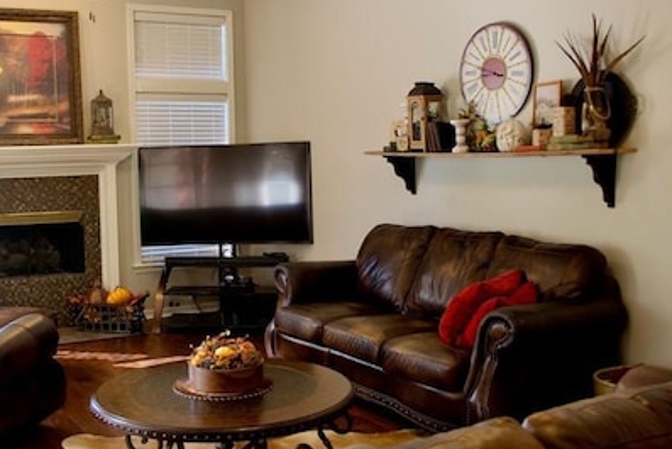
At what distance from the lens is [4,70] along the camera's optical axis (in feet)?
20.7

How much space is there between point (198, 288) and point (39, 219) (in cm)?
143

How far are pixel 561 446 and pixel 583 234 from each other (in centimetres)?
311

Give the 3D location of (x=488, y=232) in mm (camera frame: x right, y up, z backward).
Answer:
(880, -48, -4912)

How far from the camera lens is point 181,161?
6665mm

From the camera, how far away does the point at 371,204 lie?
6.01m

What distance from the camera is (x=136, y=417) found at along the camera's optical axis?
308 cm

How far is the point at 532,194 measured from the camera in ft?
15.7

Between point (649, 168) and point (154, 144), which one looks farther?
point (154, 144)

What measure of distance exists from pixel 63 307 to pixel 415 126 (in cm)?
336

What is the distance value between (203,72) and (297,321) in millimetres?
3062

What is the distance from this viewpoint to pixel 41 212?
6542 millimetres

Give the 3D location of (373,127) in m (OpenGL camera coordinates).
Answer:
(0.26, 0.69, -5.94)

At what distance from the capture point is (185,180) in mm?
6659

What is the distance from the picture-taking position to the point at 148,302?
7.07 m

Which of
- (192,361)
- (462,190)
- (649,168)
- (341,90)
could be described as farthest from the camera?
(341,90)

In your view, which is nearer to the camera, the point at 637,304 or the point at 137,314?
the point at 637,304

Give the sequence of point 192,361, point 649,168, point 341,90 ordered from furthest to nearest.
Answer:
point 341,90
point 649,168
point 192,361

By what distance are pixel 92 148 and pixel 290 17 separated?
194cm

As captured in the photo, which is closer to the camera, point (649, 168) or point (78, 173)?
point (649, 168)

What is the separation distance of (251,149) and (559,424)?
5.21 meters

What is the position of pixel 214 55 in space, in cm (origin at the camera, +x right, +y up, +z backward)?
(-108, 150, -725)

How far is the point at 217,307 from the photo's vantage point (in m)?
7.22
